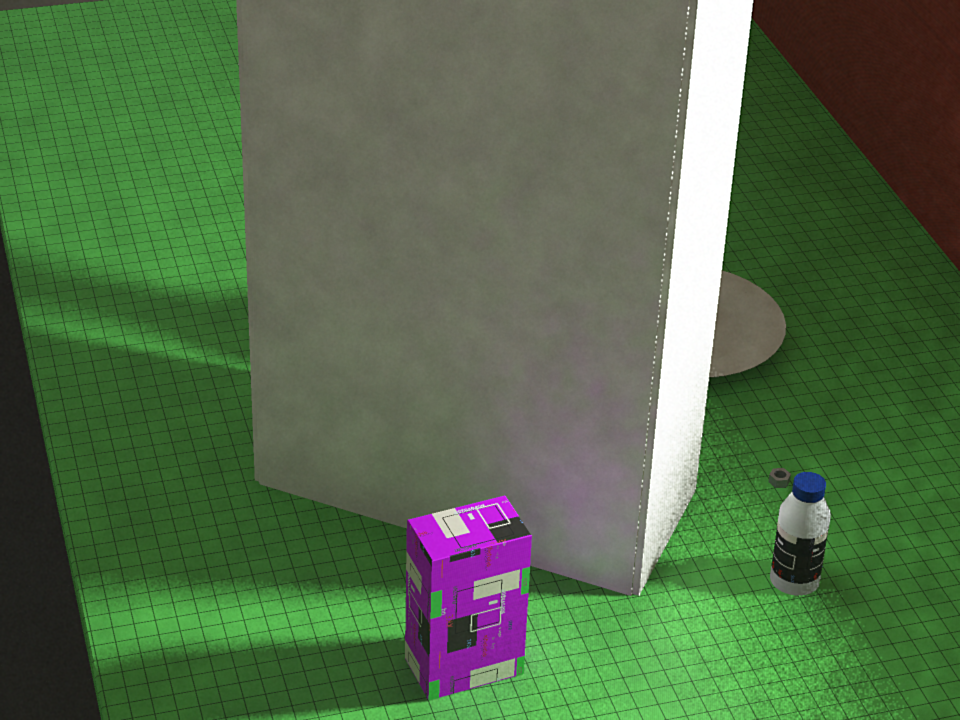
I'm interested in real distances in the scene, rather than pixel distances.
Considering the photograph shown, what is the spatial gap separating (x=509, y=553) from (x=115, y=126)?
1087 mm

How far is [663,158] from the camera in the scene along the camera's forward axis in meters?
1.785

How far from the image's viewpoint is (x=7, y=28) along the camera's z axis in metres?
2.937

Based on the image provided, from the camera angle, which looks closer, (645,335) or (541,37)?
(541,37)

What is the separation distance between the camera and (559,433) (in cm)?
199.1

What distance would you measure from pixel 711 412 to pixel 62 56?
3.557 ft

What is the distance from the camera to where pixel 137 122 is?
2748 mm

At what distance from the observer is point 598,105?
70.15 inches

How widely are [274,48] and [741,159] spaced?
3.217ft

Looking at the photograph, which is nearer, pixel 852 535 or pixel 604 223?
pixel 604 223

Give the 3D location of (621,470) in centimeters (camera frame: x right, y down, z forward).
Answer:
(12.9, 10.1, 198.6)

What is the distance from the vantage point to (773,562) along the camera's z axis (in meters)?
2.076

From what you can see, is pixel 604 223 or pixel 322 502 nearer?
pixel 604 223

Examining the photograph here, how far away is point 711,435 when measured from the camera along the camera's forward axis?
2.269m

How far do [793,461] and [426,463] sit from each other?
40.6 cm

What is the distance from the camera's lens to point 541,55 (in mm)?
1777

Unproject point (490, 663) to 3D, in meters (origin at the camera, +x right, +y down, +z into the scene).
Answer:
(0.009, 0.271, 1.950)

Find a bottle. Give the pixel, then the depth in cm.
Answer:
[801, 536], 203.1 cm
